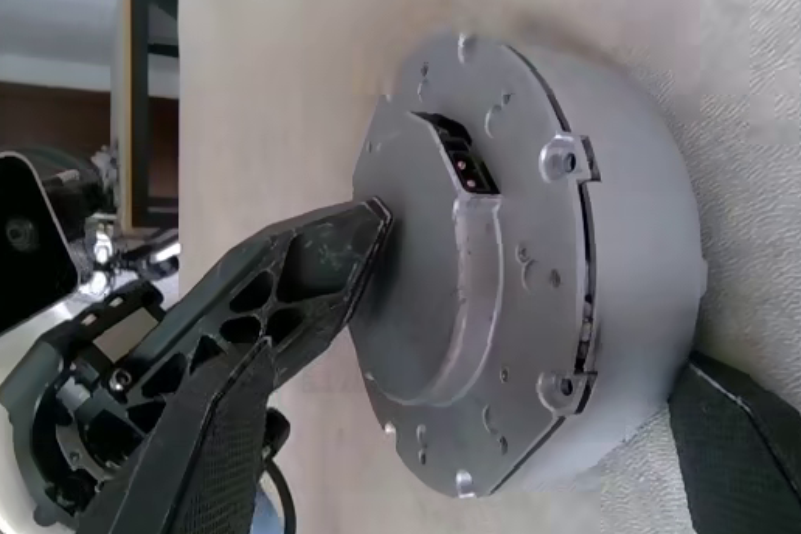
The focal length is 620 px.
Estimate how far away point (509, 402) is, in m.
0.095
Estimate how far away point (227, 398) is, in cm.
7.9
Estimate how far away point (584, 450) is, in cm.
9.3
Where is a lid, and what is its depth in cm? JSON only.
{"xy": [525, 252], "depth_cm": 9.2}
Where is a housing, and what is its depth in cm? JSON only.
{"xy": [620, 207], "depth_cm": 8.2}
